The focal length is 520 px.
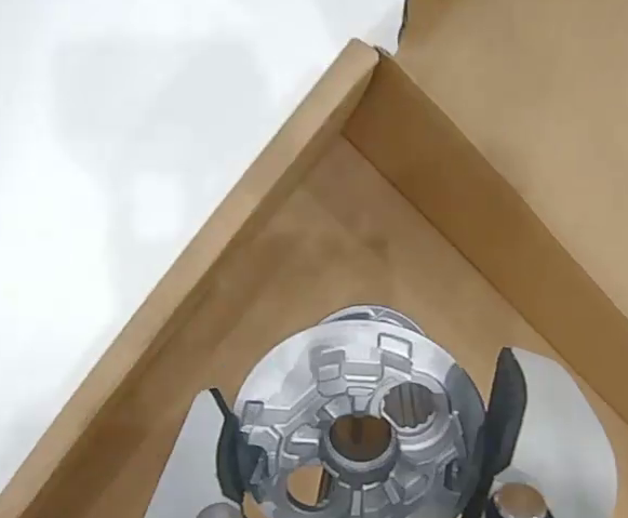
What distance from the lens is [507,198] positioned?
0.16 m

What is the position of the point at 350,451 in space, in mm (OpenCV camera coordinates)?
(6, 42, 106)

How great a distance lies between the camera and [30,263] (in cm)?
20.4

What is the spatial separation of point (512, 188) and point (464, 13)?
0.05 metres

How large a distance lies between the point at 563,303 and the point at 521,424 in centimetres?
10.5

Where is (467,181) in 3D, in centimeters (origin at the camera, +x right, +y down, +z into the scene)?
(4.6, -2.3, 16.5)

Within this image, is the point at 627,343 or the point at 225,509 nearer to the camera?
the point at 225,509

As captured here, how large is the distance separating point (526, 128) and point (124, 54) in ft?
0.47

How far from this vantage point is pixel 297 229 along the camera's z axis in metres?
0.20

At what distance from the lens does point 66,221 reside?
8.06 inches

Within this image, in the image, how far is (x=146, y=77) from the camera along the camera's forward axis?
0.21 m

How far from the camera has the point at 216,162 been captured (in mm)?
210

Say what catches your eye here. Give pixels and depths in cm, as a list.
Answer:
- toothed metal hub (310,427): 10.5 cm

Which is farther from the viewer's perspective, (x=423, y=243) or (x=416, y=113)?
(x=423, y=243)

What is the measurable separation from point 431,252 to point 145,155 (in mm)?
114

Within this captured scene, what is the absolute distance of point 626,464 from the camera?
0.741 feet

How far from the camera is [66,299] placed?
20.5 cm

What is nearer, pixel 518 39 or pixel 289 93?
pixel 518 39
